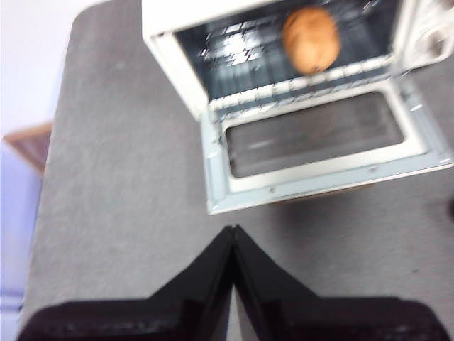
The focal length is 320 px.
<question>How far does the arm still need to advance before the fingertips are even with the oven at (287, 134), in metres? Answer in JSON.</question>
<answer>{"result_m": 0.365}</answer>
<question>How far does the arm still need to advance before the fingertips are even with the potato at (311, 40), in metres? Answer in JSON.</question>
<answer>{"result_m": 0.304}</answer>
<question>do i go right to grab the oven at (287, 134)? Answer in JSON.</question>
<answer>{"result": true}</answer>
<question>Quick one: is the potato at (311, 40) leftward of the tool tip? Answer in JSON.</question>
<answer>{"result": false}</answer>
